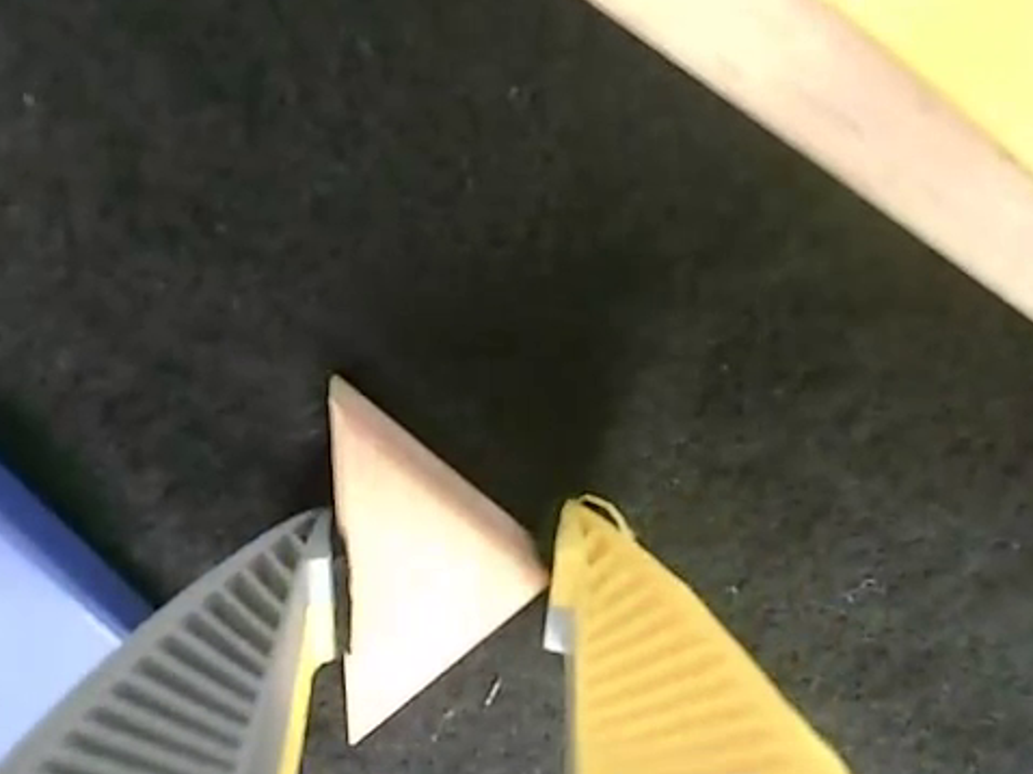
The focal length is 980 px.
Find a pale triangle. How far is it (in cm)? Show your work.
Position in the image: (418, 565)
Edge pixels: (347, 559), (535, 548)
Apparent size = √((535 - 347)² + (559 - 548)²) = 188 px
True size ≈ 2.2 cm
Depth = focal length · true size / apparent size = 980 · 2.2 / 188 = 11.5 cm
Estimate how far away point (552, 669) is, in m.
0.127
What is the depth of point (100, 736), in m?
0.086
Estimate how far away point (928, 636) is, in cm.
13.3
